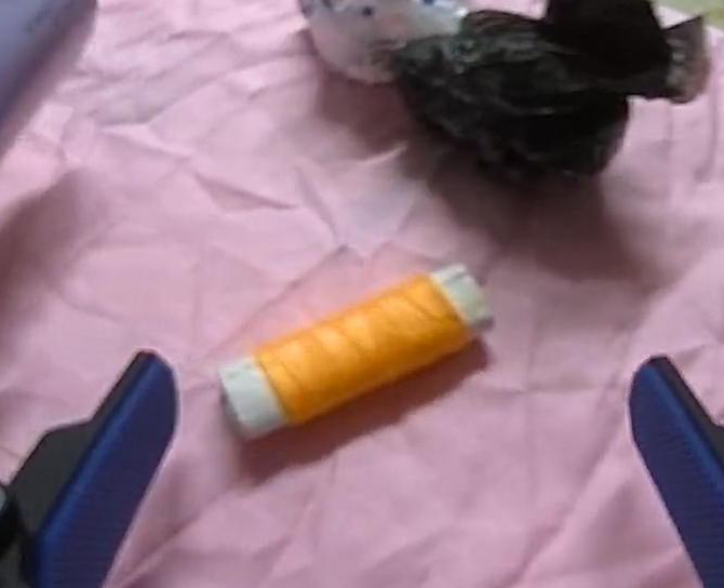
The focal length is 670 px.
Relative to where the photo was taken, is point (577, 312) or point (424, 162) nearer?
point (577, 312)

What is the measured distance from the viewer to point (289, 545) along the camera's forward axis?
0.122m

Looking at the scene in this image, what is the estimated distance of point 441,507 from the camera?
12.6 cm

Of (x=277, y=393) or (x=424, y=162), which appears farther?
(x=424, y=162)

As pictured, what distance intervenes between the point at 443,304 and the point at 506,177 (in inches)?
1.94

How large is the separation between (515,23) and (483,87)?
0.018 m

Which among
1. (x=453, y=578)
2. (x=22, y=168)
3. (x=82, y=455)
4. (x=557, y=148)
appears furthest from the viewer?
(x=22, y=168)

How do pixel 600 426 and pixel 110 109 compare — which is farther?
pixel 110 109

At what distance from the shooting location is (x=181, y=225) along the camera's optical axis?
6.40 inches

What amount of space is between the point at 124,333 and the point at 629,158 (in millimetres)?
140

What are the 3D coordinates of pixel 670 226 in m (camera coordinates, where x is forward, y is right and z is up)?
(0.161, 0.081, 0.016)

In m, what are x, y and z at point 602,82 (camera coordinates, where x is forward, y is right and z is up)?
(0.130, 0.051, 0.044)

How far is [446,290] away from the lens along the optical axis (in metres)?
0.139

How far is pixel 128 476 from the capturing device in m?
0.099

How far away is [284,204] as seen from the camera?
0.166m

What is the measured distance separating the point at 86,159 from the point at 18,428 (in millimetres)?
80

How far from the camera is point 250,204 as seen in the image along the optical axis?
166mm

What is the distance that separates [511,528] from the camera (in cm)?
12.3

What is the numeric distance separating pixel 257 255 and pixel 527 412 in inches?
2.82

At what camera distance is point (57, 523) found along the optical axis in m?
0.077

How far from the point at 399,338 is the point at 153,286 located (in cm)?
6.1

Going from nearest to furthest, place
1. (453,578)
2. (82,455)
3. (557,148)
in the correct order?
(82,455)
(453,578)
(557,148)

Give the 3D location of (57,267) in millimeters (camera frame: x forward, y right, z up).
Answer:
(155, -76, 5)
